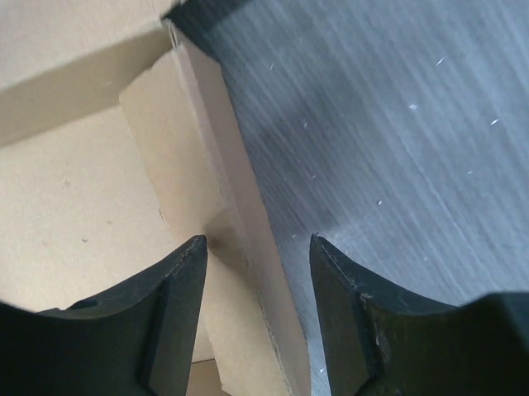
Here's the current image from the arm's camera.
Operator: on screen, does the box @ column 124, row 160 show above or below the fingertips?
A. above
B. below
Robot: A.
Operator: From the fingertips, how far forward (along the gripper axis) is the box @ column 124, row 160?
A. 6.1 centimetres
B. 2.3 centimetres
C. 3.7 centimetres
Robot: A.
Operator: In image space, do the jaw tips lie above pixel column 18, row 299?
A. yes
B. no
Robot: A.
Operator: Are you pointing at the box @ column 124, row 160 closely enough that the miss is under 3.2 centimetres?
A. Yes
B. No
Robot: B.
